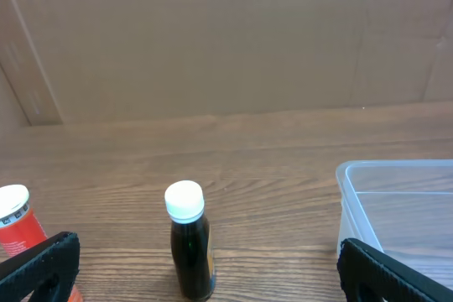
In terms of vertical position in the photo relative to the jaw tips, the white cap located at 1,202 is further up.
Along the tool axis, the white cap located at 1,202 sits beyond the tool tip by 3 inches.
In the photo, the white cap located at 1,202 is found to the left of the gripper.
